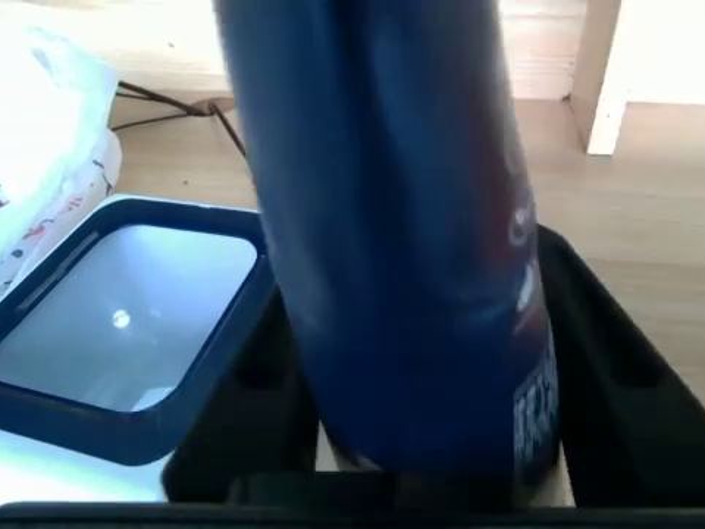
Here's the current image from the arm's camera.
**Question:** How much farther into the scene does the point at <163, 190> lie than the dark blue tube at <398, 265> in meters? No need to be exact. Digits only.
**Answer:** 0.30

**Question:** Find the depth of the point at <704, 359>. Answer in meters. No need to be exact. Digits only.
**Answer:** 0.19

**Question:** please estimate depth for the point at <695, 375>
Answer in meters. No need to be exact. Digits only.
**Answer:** 0.19

